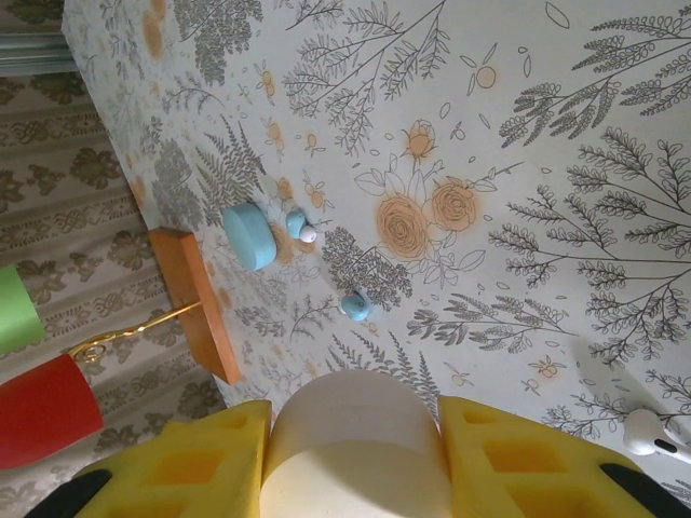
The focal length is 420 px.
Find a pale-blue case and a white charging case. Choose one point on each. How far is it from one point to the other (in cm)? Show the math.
Pale-blue case: pixel (251, 235), depth ~ 35.3 cm
White charging case: pixel (354, 448), depth ~ 7.6 cm
Gap across the image ~ 9.8 cm
Depth gap = 35.3 - 7.6 = 27.7 cm
Total distance = sqrt(gap across the image**2 + depth gap**2) = sqrt(9.8**2 + 27.7**2) = 29.4 cm
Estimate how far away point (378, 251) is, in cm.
27.9
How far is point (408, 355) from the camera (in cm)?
29.6
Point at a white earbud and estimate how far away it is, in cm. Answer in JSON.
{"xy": [653, 432], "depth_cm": 17.7}
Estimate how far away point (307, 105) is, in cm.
27.7
